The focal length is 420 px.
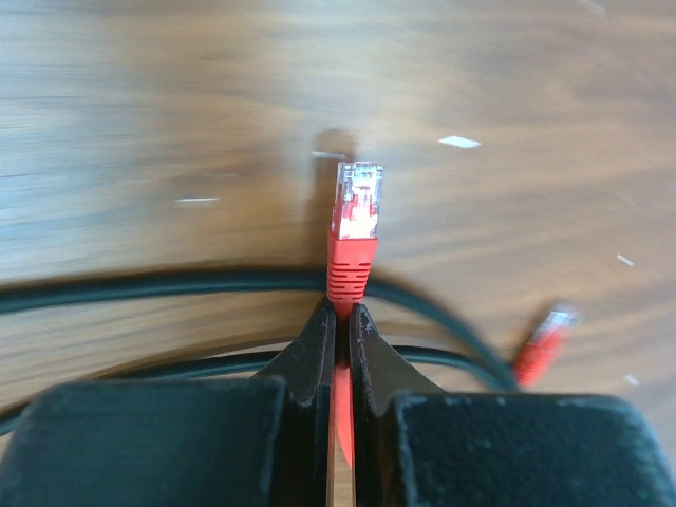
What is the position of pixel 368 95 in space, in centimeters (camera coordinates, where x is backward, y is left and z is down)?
(-11.9, -0.6, -4.7)

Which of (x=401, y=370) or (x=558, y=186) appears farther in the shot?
(x=558, y=186)

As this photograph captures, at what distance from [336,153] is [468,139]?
45 mm

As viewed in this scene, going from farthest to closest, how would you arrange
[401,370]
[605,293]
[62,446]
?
[605,293], [401,370], [62,446]

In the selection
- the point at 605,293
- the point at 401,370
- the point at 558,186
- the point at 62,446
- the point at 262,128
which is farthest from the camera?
the point at 605,293

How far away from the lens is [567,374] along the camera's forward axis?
0.225 m

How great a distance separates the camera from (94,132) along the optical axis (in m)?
0.103

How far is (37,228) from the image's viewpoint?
0.109 m

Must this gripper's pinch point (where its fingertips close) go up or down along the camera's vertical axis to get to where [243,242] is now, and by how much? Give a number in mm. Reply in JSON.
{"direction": "up", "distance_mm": 23}

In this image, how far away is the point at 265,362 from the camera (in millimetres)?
151

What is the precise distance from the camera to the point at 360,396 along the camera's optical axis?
0.245 feet

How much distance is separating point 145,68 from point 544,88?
0.393ft

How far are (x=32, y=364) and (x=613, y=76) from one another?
0.213 meters

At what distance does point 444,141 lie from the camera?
5.25 inches

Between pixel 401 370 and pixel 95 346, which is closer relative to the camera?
pixel 401 370

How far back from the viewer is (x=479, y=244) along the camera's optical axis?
15.9 centimetres

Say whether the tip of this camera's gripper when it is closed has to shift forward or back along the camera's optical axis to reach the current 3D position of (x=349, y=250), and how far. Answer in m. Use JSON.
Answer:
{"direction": "back", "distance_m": 0.029}

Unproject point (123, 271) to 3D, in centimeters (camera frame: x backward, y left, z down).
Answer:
(-12.2, 6.6, 0.3)

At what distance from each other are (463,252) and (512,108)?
0.176 ft

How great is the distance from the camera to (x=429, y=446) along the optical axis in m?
0.031

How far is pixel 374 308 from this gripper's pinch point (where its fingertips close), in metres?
0.015

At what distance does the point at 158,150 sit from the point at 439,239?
96mm

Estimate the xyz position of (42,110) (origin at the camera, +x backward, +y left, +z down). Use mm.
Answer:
(-97, 72, -35)

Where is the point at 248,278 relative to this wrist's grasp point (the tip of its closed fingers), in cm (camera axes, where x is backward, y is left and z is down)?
(1.6, 3.0, -1.2)

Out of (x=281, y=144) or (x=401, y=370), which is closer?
(x=401, y=370)

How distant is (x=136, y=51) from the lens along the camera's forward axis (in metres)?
0.097

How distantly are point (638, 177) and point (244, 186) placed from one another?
0.157m
